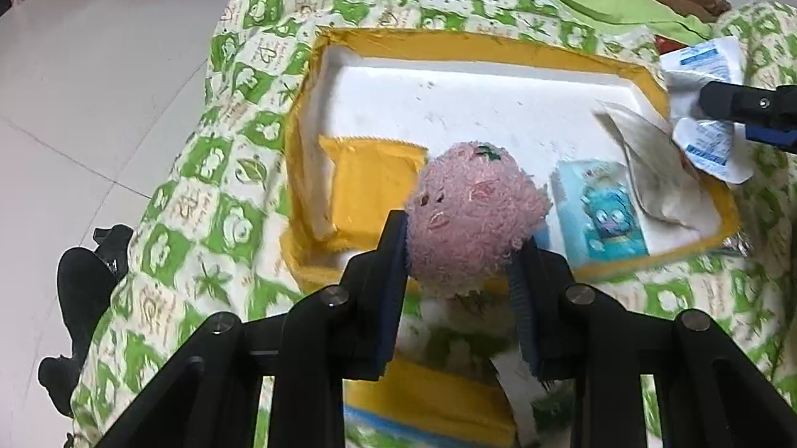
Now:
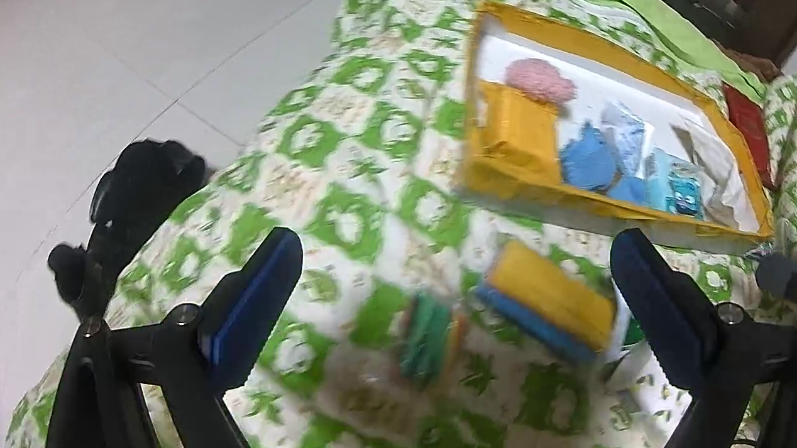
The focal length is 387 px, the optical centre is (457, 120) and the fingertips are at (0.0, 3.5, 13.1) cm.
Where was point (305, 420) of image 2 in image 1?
out of view
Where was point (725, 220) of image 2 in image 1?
[675, 228]
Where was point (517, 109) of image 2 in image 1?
[358, 172]
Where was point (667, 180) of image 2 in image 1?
[580, 202]
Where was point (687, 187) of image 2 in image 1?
[611, 200]
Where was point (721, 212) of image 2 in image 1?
[667, 219]
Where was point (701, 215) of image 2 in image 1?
[639, 231]
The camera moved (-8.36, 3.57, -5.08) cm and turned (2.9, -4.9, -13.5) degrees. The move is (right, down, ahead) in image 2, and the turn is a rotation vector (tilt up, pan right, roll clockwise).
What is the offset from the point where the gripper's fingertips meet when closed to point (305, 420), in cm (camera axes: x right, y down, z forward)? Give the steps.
In image 1: out of view, so can't triangulate
Depth by eye ~ 12.1 cm
Right of the camera ~ -6.6 cm
Down from the camera ~ 13.1 cm
From the fingertips = (right, down, depth) - fingertips = (-6.6, 13.1, 12.1) - (0.0, 3.5, 13.1) = (-6.6, 9.6, -1.0) cm
Between the fingers? no
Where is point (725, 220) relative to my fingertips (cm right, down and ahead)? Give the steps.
In image 1: (675, 228)
Lens distortion: significant, but it mostly cancels in the depth
Without the rotation = (675, 228) rotated by (-2.9, 4.9, 13.5) degrees = (689, 311)
Parallax in y = 311 - 220 = 91 px
Pixels from centre = 311 - 120 = 191 px
Depth = (focal length * move down - pixels from centre * move ahead) / parallax = (387 * 3.57 - 191 * (-5.08)) / 91 = (1381.59 - (-970.28)) / 91 = 2351.87 / 91 = 25.8 cm
Right of the camera ~ 22.3 cm
Down from the camera ~ 8.4 cm
From the fingertips = (right, down, depth) - fingertips = (22.3, 8.4, 25.8) - (0.0, 3.5, 13.1) = (22.3, 4.9, 12.7) cm
Between the fingers? no
